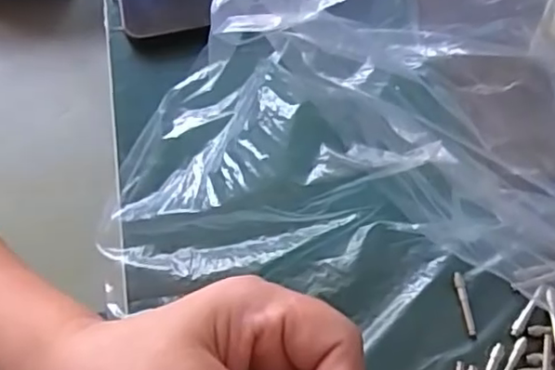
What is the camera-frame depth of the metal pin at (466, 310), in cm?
28.9
